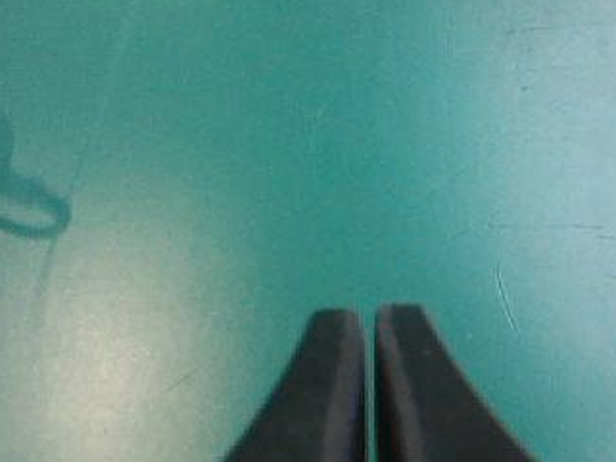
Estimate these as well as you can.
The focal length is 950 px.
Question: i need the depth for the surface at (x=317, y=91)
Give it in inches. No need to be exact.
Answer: 12 inches

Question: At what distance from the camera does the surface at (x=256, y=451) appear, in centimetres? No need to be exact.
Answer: 9 centimetres

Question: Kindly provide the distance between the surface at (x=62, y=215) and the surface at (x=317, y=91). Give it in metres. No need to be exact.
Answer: 0.09 metres

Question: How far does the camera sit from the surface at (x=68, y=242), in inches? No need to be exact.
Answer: 12 inches

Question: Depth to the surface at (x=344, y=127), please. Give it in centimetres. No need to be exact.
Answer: 30 centimetres

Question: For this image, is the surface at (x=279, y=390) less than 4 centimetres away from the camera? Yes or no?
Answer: No

